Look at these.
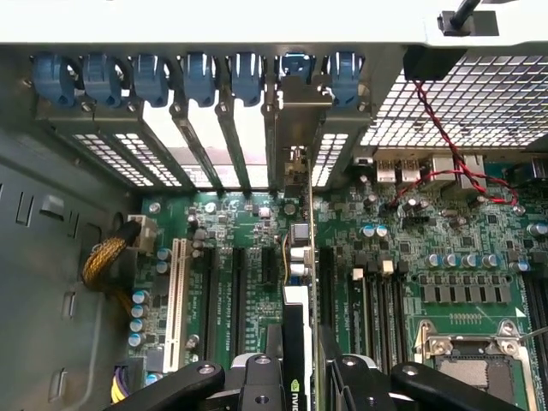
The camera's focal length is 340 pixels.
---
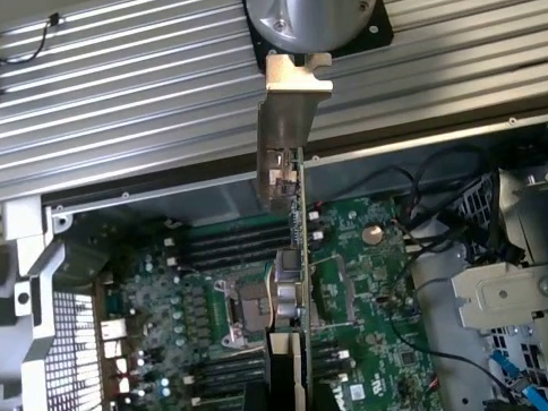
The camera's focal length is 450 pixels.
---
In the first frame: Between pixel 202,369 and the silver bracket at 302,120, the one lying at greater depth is the silver bracket at 302,120.
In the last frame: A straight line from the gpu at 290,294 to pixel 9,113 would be 52.1 centimetres long.
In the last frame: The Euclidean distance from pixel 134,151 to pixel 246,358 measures 26.1 centimetres.
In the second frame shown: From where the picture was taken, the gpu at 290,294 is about 14.3 centimetres away.
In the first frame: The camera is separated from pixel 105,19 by 11.1 centimetres.
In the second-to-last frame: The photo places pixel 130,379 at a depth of 19.9 centimetres.
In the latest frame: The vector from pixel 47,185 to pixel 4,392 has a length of 22.6 centimetres.
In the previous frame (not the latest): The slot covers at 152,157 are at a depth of 19.2 centimetres.
